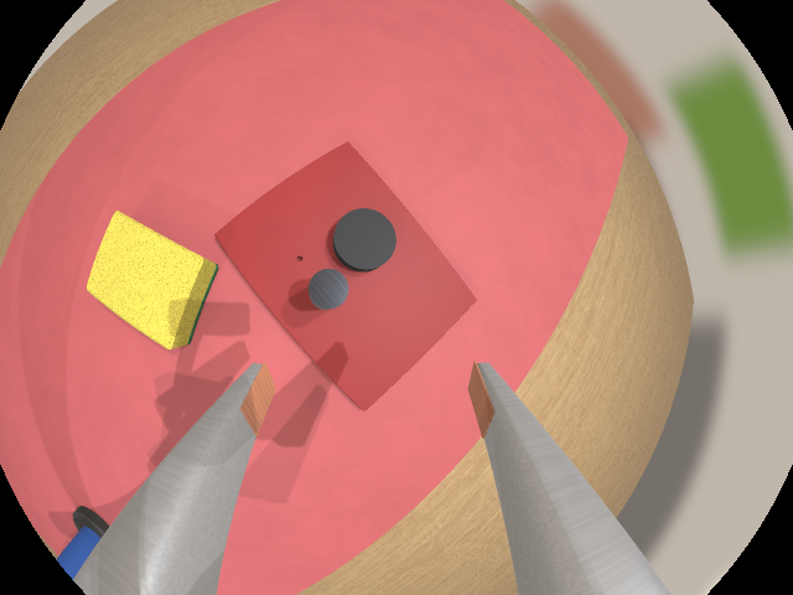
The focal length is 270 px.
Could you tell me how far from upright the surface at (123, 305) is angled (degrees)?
90 deg

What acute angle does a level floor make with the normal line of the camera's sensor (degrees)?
72 deg

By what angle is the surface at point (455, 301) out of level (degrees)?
0 deg

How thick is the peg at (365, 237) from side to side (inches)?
2.0 inches

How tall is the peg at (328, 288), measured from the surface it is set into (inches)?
2.0 inches

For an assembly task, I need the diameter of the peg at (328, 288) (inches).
1.0 inches

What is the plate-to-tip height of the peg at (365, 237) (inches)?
0.6 inches

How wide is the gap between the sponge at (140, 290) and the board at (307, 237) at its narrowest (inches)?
0.5 inches

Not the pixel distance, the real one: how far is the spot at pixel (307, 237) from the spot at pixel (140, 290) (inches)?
5.7 inches

